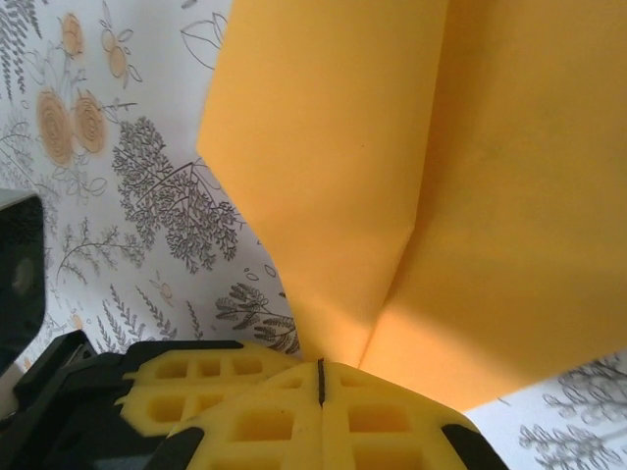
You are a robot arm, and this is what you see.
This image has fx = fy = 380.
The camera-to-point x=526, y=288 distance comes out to 8.8 cm.
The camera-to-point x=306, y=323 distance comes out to 12.0 cm.
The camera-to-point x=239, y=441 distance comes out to 6.4 cm.
